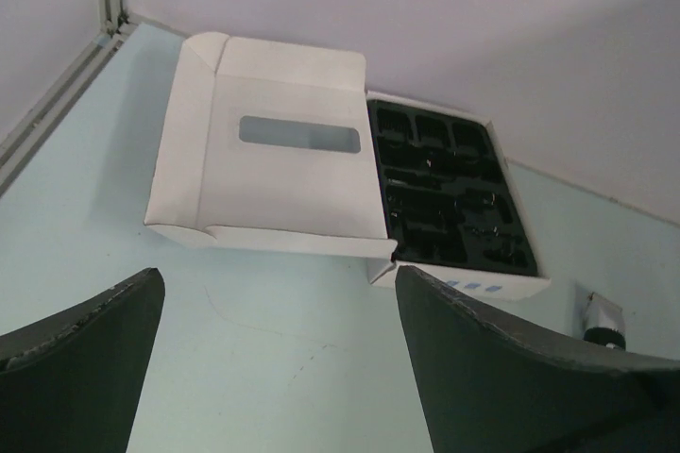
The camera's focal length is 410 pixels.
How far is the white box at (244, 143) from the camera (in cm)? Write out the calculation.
Actual size ≈ 25.5 cm
Opposite edges: (163, 127), (377, 171)
Apparent size = √((377 - 163)² + (171 - 127)²) = 218 px
Depth = focal length × actual size / apparent size = 410 × 25.5 / 218 = 48.0 cm
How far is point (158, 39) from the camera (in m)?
0.60
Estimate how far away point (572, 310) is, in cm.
53.7
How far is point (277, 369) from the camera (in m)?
0.40
